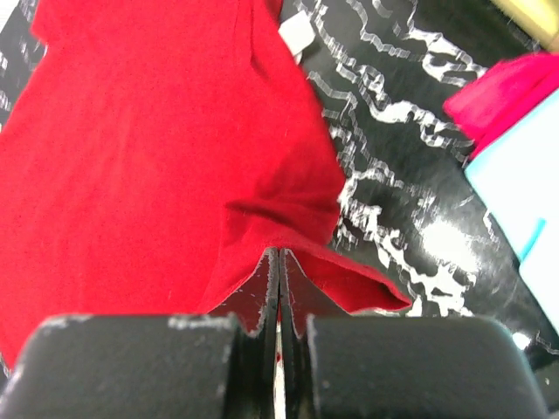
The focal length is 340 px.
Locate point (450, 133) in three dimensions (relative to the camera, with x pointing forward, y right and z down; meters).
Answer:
(0.282, 0.139, -0.066)

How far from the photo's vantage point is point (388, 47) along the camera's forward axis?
0.971 feet

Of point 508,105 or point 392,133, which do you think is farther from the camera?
point 392,133

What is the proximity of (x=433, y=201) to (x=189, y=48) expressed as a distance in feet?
0.962

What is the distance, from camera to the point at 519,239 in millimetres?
252

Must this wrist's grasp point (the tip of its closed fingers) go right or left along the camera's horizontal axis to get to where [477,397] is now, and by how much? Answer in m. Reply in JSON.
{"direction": "right", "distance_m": 0.019}

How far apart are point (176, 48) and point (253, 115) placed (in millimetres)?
124

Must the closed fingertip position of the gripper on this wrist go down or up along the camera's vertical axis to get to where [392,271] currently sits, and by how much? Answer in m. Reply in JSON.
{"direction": "down", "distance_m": 0.032}

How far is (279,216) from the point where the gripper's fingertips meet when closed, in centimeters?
17.1

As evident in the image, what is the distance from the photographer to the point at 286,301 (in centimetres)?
8.9

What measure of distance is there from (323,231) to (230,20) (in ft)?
0.771

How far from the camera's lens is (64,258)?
0.450m

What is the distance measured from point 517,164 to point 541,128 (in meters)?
0.026

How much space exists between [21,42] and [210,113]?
32.6cm

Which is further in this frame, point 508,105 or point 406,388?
point 508,105

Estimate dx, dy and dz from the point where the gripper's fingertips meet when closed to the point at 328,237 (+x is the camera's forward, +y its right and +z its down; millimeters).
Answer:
(168, 44, 3)

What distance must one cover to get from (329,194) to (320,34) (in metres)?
0.149

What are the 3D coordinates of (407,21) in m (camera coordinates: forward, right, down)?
(0.289, 0.106, -0.164)

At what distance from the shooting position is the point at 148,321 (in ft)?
0.112

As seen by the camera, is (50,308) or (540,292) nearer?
(540,292)

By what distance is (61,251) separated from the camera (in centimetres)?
45.1

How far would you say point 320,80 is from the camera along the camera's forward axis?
1.045ft

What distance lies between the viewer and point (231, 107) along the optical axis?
351 mm

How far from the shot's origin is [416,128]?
0.291 meters

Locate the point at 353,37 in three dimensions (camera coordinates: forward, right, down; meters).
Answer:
(0.306, 0.063, -0.159)

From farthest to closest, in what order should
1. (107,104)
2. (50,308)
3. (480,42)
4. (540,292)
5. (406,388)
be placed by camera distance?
(50,308)
(107,104)
(480,42)
(540,292)
(406,388)

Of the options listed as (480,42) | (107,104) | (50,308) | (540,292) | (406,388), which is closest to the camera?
(406,388)
